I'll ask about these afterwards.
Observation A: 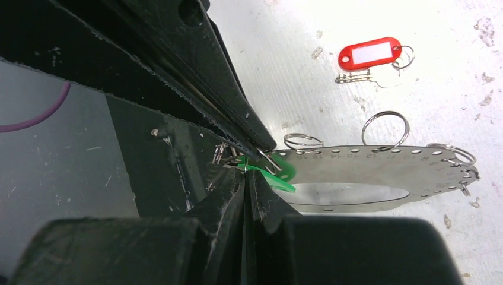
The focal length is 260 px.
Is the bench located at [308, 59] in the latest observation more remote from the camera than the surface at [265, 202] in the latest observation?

Yes.

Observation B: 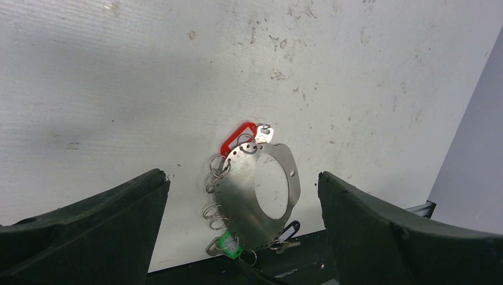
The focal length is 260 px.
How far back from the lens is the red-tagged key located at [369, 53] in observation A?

Approximately 21.7 centimetres.

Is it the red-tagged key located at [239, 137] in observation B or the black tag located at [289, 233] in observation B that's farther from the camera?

The black tag.

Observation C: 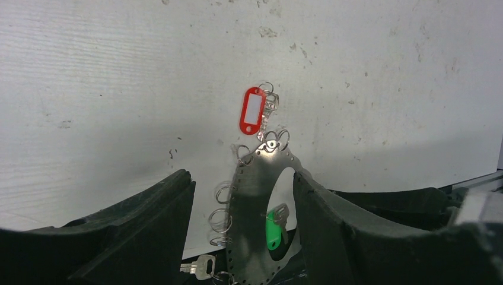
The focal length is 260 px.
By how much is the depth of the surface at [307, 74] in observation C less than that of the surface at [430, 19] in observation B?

12.0 centimetres.

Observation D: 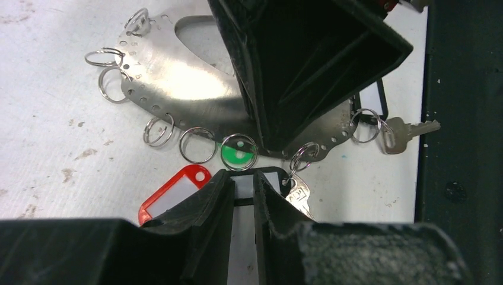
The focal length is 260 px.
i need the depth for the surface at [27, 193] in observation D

Approximately 14.8 centimetres.

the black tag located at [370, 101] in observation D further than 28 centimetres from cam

No.

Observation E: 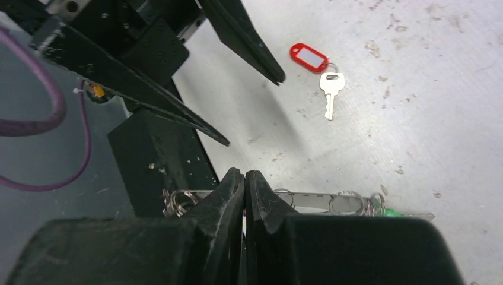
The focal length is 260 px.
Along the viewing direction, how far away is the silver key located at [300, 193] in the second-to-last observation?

Approximately 16.2 centimetres.

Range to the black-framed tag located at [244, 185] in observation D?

Approximately 16.0 centimetres.

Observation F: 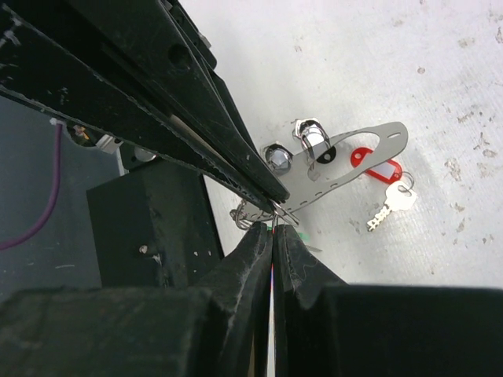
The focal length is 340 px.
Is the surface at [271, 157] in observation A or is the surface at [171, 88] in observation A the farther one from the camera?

The surface at [271, 157] in observation A.

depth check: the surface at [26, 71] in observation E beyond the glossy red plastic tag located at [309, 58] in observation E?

Yes.

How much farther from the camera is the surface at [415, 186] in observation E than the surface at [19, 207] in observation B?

5.9 centimetres.

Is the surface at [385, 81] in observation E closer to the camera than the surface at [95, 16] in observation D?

No.

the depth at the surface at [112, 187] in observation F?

Approximately 39.1 centimetres.

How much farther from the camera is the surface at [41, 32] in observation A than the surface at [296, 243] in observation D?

3.2 centimetres.

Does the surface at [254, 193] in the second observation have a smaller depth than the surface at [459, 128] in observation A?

No.

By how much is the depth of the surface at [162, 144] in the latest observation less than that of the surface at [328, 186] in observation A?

9.6 centimetres.

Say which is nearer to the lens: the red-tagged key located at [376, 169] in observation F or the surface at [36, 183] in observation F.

The red-tagged key located at [376, 169] in observation F.

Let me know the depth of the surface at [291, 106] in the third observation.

Approximately 28.9 centimetres.

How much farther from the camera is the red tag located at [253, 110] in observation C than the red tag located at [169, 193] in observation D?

10.9 centimetres.

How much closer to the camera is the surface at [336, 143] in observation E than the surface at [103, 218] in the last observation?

11.2 centimetres.

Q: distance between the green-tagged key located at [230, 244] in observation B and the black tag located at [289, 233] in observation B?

Approximately 10.8 centimetres.

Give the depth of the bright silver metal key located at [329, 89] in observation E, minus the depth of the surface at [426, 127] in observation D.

10.0 centimetres.

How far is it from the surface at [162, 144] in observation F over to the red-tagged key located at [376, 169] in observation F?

Approximately 22.7 centimetres.

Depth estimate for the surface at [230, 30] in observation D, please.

Approximately 10.9 centimetres.

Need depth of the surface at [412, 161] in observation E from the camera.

Approximately 24.7 centimetres.

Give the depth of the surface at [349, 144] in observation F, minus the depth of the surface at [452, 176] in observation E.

8.6 centimetres.

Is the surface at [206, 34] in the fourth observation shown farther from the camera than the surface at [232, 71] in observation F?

No.

